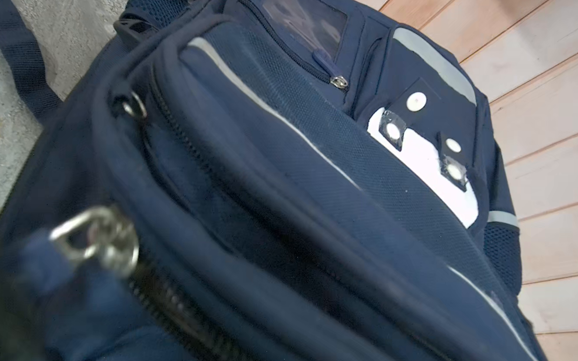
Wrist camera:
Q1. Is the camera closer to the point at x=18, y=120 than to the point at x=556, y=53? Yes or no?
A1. Yes.

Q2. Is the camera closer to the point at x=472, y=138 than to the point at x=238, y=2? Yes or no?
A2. No.

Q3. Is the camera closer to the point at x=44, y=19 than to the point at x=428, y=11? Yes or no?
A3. Yes.

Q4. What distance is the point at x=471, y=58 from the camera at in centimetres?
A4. Approximately 45.1 centimetres.

